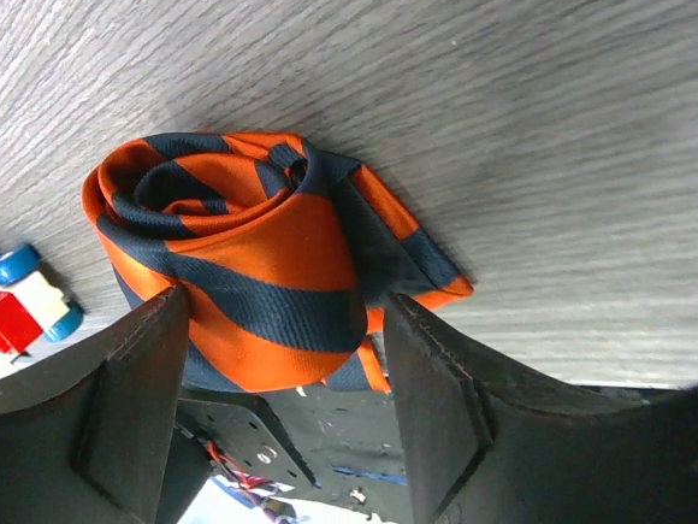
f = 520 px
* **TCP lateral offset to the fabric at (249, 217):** Left: 9 millimetres.
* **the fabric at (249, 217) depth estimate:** 131 millimetres.
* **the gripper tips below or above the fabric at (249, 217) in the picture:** Below.
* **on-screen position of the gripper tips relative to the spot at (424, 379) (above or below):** Above.
